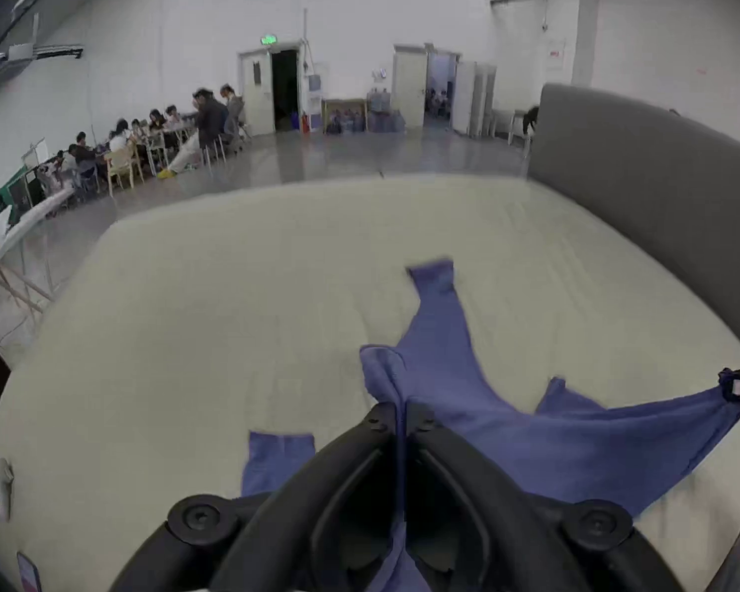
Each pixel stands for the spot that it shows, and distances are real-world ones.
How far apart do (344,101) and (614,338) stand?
6586 mm

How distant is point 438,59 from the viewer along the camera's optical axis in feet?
17.600

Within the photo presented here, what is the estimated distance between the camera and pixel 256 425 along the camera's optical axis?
330 millimetres

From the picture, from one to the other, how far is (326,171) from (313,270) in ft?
9.310

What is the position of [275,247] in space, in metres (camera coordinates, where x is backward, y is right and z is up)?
(-0.666, -0.234, 0.116)

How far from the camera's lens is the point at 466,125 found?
558.5 cm

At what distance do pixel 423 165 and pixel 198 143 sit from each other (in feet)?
11.177

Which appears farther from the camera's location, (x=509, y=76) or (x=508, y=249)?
(x=509, y=76)

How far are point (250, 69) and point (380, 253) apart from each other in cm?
699.6

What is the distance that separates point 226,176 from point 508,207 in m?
3.477

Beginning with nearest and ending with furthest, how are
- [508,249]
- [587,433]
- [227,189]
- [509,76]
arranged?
[587,433]
[508,249]
[227,189]
[509,76]

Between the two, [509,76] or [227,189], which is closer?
[227,189]

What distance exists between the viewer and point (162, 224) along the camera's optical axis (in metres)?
0.837

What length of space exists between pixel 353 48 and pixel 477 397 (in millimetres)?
7282

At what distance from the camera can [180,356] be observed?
0.411 m

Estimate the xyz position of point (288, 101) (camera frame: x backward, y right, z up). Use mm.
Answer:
(-5640, -2106, 4651)

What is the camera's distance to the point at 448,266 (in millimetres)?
569

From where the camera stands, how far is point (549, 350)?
401 mm

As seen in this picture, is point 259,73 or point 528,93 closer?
point 259,73

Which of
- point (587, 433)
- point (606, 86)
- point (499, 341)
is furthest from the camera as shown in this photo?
point (606, 86)

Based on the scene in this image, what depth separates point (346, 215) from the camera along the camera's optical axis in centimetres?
79.5

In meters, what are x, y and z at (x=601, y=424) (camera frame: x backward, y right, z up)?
(-0.188, 0.213, -0.126)

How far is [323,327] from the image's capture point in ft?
1.517
